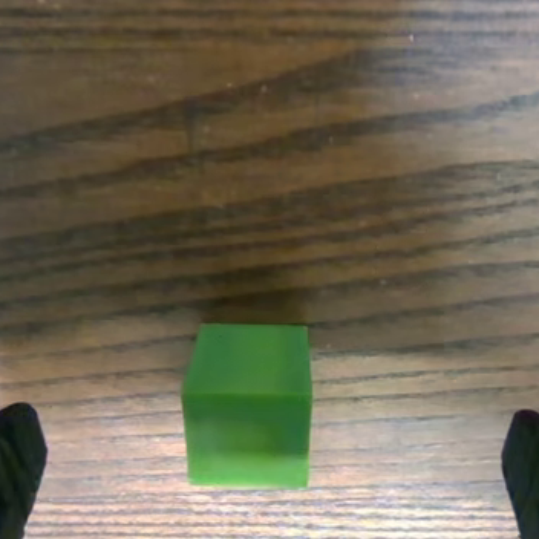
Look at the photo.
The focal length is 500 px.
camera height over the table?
10.5 cm
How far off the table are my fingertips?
2.8 cm
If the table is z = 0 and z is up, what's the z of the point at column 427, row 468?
0.0 cm
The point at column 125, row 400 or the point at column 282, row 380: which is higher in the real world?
The point at column 282, row 380
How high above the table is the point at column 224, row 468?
2.9 cm
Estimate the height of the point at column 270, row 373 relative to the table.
2.1 cm
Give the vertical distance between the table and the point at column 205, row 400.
2.8 cm
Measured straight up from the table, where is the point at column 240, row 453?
2.9 cm
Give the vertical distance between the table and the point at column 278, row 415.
2.8 cm
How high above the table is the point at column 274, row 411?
2.8 cm
